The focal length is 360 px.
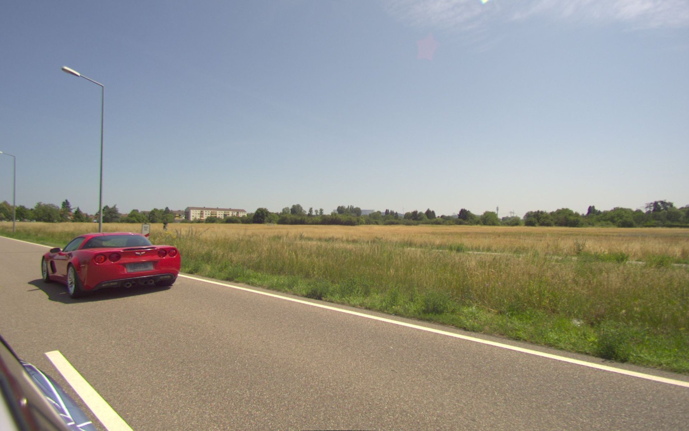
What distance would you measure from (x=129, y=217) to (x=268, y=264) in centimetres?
726

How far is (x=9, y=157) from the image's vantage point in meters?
37.9

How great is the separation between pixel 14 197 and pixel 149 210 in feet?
119

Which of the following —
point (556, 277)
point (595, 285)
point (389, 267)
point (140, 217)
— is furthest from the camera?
point (140, 217)

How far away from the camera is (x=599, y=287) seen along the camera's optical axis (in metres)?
6.23

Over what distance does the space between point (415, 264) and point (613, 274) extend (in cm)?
372

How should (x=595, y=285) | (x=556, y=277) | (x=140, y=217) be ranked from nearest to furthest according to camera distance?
(x=595, y=285)
(x=556, y=277)
(x=140, y=217)

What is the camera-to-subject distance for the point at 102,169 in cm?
1834

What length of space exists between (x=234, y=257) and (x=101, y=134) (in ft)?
40.9

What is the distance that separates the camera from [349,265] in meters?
8.76

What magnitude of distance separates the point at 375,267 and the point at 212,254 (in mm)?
5918

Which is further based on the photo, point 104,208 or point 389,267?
point 104,208

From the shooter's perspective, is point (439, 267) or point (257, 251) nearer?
point (439, 267)

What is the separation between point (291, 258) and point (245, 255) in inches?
75.9

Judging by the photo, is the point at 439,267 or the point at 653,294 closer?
the point at 653,294

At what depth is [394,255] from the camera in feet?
34.6

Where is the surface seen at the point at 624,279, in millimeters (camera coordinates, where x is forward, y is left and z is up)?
(5534, -4415, -984)

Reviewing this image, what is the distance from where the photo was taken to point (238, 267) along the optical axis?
1041cm

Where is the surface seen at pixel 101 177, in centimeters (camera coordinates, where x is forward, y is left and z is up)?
(1827, 1214, 180)

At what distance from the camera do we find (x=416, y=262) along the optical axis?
9.51 metres

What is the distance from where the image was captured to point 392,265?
29.3 ft

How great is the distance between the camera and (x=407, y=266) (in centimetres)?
907

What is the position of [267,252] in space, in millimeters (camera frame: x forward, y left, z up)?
(11041, 2214, -1138)
